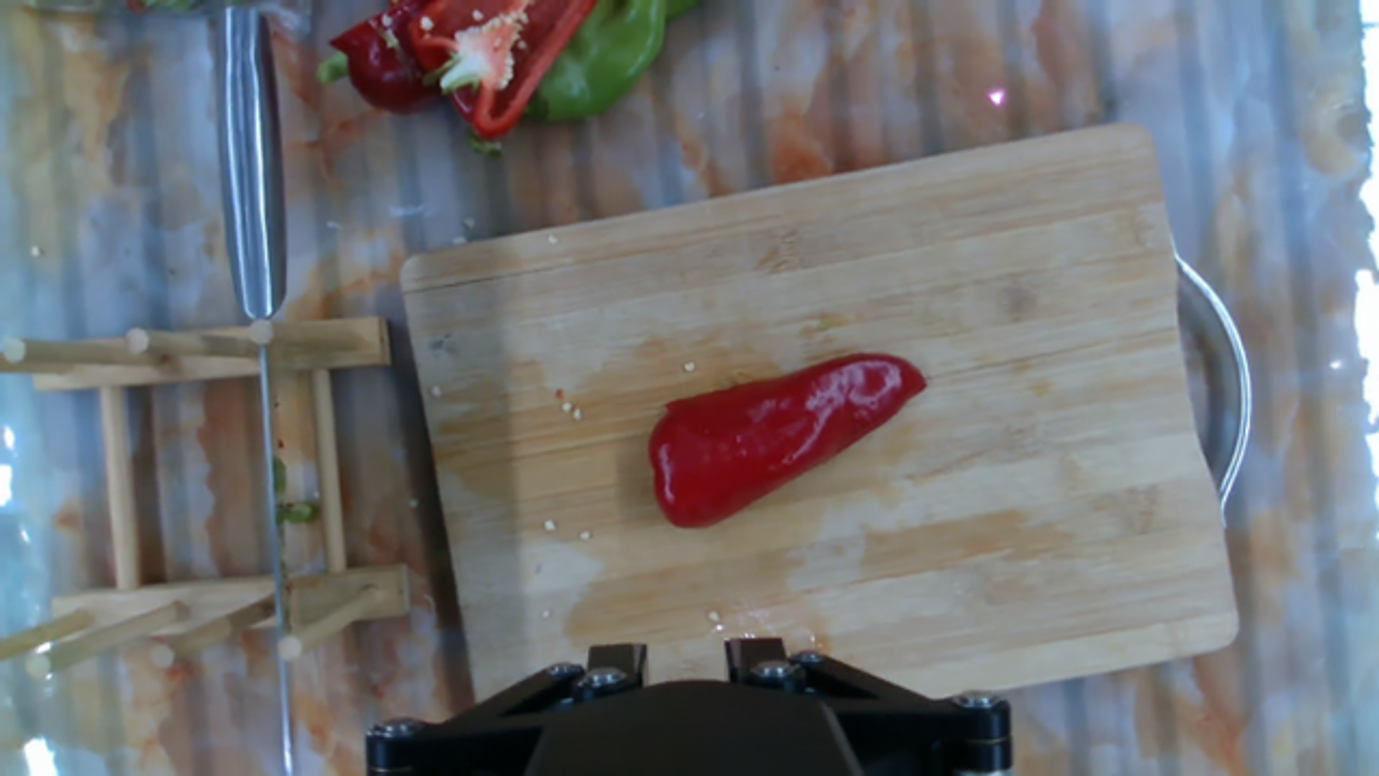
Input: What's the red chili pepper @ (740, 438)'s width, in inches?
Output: Close to 1.7 in.
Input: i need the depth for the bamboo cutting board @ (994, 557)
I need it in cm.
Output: That's 43.2 cm.
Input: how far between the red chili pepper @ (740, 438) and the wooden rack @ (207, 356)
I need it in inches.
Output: They're about 8.7 in apart.
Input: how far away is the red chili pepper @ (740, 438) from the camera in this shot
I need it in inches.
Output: It's about 16.2 in away.
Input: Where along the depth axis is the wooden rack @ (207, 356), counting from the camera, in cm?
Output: Close to 39.6 cm.
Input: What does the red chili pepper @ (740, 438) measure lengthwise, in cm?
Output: 11.3 cm.
